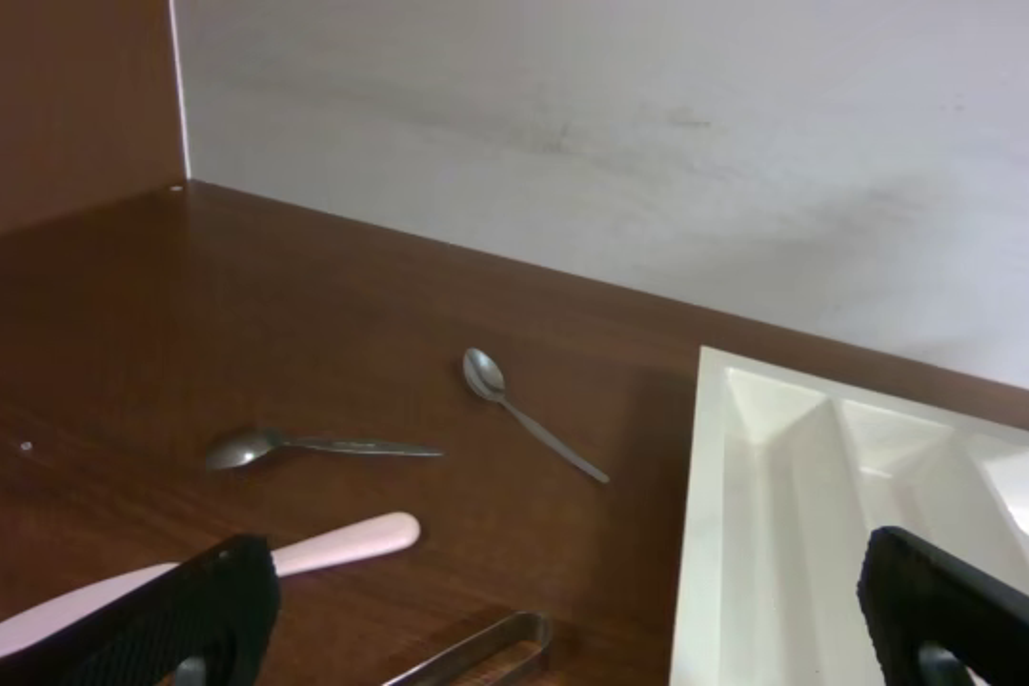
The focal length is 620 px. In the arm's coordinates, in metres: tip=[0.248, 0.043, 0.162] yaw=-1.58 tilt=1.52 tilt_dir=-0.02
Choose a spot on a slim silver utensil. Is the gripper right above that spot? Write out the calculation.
Slim silver utensil: at (484, 378)
Going straight down, the gripper lands: below the picture
Gap right in the picture ≈ -0.034 m
Gap up in the picture ≈ 0.304 m
Picture right, in the arm's axes = (cos(yaw), sin(yaw)) = (cos(-1.58), sin(-1.58)) = (-0.009, -1.000)
Picture up, in the arm's axes = (-sin(yaw), cos(yaw)) = (1.000, -0.009)
Move = gap right × picture right + gap up × picture up = -0.034 × (-0.009, -1.000) + 0.304 × (1.000, -0.009) = (0.304, 0.031) m
Goal = tip + move = (0.248, 0.043) + (0.304, 0.031) = (0.552, 0.074) m
Distance to move = √(0.304² + 0.031²) = 0.306 m
Lined up (within 0.02 m)? 0.306 ≥ 0.02, so no
